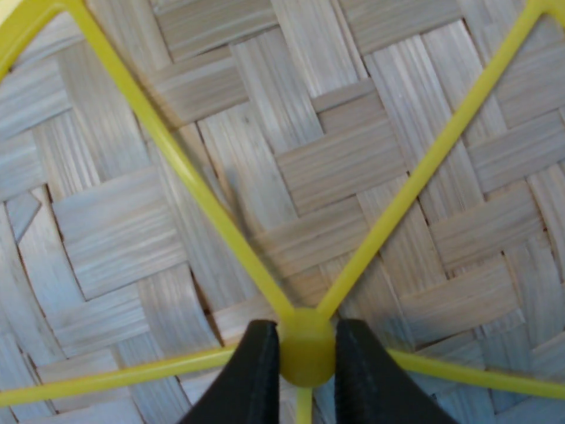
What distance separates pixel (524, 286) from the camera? 132 millimetres
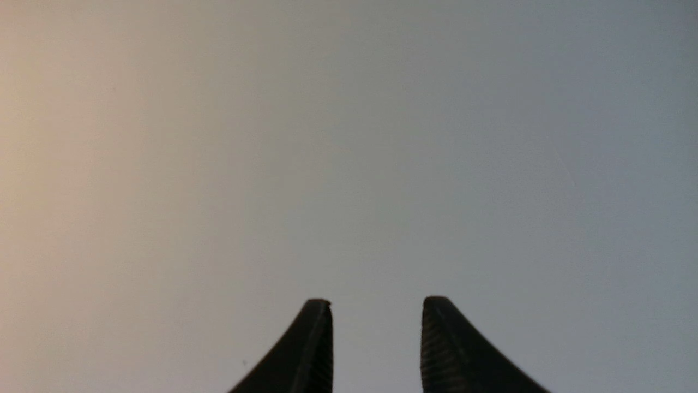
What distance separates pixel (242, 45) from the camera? 404 millimetres
